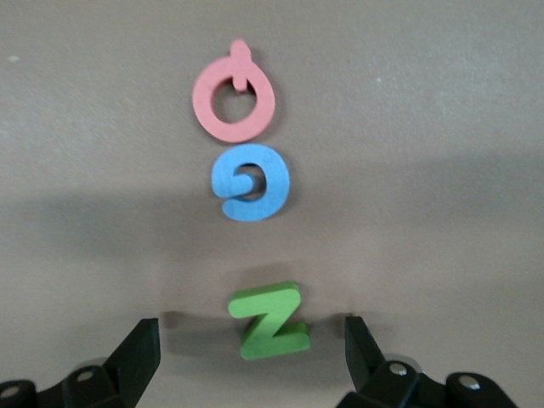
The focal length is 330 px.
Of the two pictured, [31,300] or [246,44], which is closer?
[246,44]

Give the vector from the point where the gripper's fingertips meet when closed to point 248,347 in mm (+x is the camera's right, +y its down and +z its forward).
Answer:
(0, 3, -19)

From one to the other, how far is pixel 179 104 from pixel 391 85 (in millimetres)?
88

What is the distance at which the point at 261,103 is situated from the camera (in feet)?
0.426

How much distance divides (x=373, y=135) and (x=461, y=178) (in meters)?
0.041

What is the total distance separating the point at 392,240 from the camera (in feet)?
0.466

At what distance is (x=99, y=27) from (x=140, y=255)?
98 millimetres

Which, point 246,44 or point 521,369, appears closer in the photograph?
point 246,44

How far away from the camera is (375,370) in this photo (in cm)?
11.1

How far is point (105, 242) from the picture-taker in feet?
0.486

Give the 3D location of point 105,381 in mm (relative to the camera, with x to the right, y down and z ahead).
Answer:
(-53, 55, 102)

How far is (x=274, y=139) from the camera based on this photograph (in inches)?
5.46

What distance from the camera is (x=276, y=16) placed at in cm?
13.2

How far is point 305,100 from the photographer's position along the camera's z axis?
13.6cm

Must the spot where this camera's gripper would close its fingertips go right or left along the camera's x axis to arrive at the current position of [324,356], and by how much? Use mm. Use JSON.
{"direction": "right", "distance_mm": 34}

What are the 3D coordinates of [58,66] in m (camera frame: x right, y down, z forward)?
(-0.092, -0.059, 0.138)

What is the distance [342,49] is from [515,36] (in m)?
0.067

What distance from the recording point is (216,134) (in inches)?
5.20

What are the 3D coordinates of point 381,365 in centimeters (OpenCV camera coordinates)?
(3.6, 5.3, 10.9)

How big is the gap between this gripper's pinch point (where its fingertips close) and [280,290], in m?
0.035

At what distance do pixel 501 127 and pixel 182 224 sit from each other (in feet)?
0.460

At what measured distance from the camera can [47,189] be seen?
0.146 m

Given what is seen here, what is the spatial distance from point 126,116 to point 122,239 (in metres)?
0.054

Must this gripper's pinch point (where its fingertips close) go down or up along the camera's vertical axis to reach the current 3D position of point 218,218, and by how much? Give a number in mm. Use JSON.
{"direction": "up", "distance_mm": 54}
